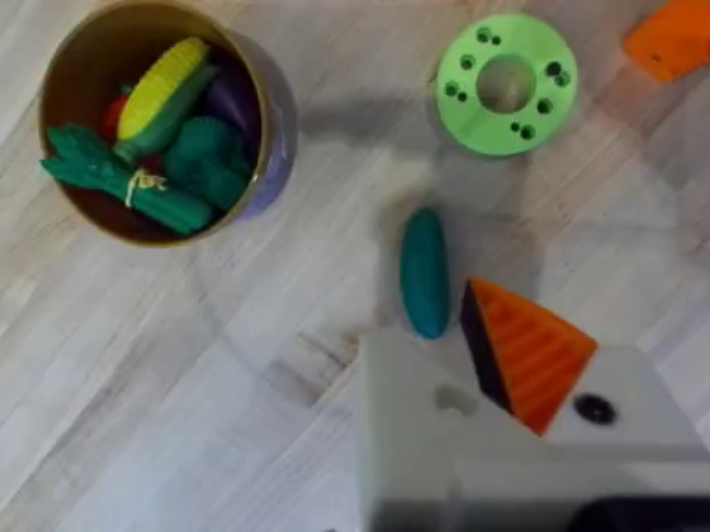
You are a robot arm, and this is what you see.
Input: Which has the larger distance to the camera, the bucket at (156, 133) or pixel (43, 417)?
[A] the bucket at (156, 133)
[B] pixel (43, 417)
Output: [B] pixel (43, 417)
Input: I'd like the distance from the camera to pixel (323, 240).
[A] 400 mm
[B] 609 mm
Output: [A] 400 mm
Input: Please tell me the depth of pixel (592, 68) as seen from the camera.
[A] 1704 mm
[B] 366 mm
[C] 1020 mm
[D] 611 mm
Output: [B] 366 mm
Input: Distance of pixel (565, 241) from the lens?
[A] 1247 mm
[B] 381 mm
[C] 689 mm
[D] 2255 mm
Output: [B] 381 mm
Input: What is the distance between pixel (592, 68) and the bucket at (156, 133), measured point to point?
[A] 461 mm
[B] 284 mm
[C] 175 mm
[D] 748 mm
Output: [B] 284 mm
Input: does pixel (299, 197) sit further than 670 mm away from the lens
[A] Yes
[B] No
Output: [B] No
